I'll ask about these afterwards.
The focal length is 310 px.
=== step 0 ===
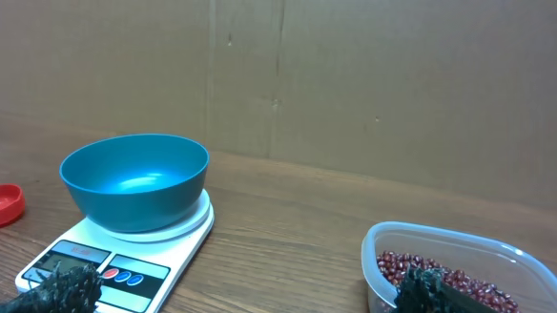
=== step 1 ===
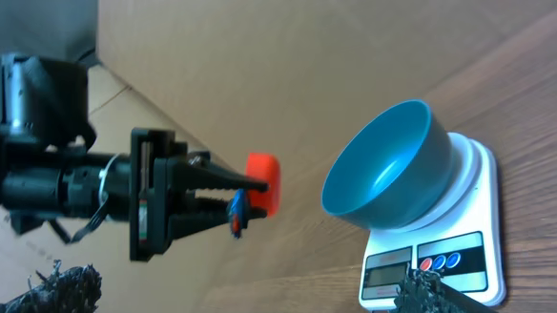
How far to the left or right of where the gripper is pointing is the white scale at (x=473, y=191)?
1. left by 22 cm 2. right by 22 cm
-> 2. right by 22 cm
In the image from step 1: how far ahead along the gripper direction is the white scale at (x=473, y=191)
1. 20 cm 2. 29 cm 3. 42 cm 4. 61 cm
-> 1. 20 cm
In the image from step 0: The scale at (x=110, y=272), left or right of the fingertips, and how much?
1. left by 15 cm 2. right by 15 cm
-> 1. left by 15 cm
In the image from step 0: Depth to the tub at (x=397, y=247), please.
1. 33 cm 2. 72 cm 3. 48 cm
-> 1. 33 cm
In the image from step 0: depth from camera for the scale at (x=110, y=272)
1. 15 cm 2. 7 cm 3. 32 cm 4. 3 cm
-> 3. 32 cm
